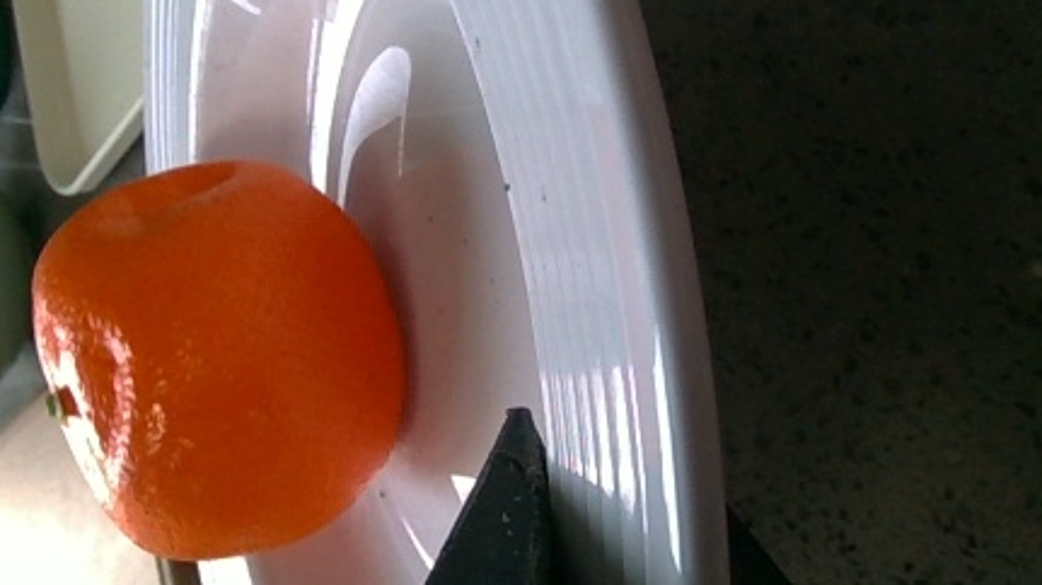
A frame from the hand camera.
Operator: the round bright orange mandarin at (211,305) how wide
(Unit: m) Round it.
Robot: 0.06
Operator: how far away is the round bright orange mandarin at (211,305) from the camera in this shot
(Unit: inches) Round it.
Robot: 6
